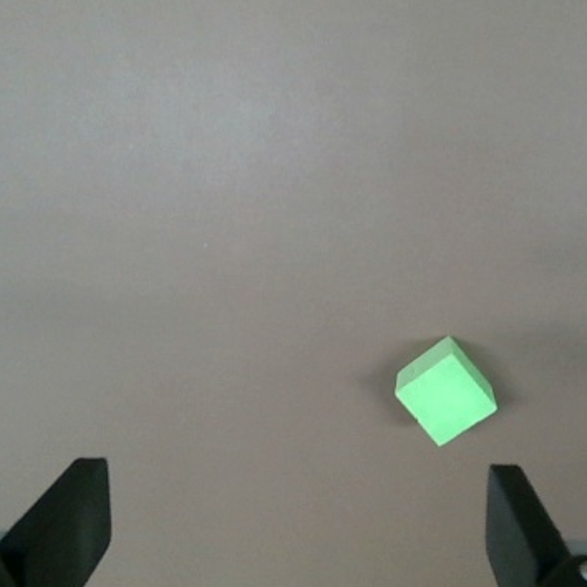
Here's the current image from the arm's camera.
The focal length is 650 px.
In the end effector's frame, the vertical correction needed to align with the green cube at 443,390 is 8 centimetres down.
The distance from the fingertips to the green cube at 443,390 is 38 centimetres.
